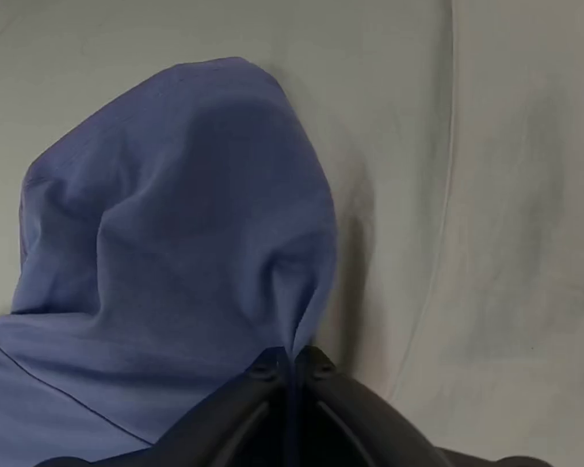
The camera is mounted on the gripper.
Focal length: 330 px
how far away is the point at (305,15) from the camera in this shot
17.0cm
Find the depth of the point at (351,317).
11.5cm
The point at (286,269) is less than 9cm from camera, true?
no
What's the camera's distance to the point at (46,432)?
10.4cm
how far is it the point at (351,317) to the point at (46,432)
14.8cm
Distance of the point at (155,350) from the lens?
11.1cm
